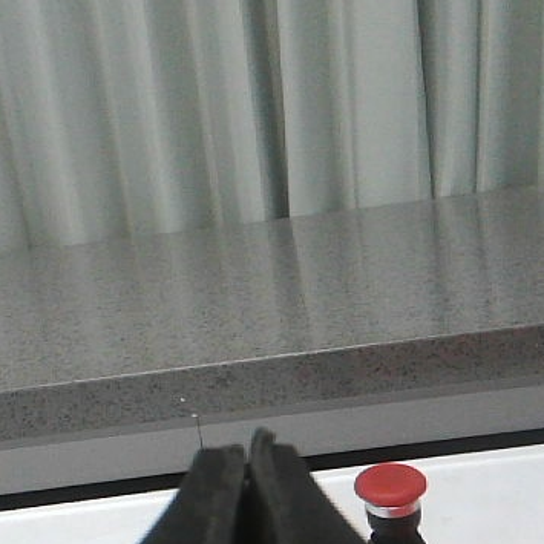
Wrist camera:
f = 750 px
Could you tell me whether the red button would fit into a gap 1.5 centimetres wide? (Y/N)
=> N
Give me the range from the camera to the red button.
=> About 40.3 centimetres
